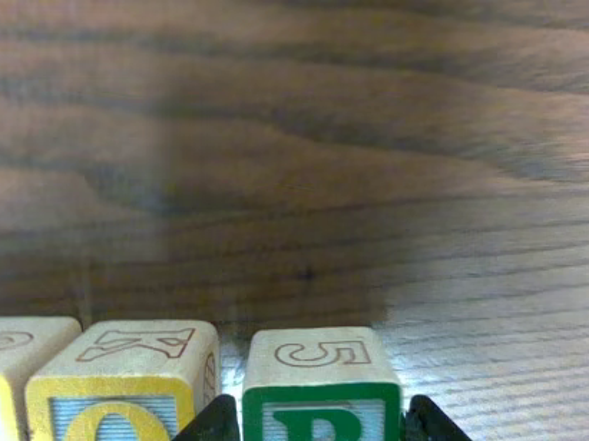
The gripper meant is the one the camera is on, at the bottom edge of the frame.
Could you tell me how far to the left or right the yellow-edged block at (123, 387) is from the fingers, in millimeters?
left: 34 millimeters
